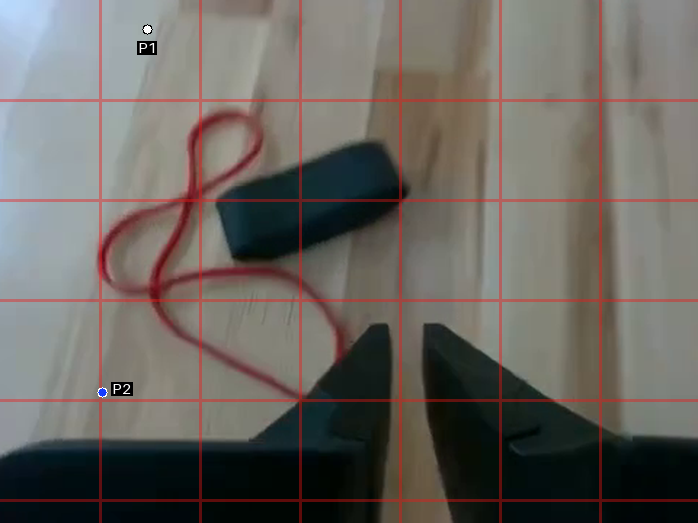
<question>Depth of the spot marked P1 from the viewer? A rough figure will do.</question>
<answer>roughly 7 in</answer>
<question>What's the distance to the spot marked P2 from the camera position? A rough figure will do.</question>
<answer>roughly 6 in</answer>
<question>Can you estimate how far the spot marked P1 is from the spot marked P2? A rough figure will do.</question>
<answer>roughly 5 in</answer>
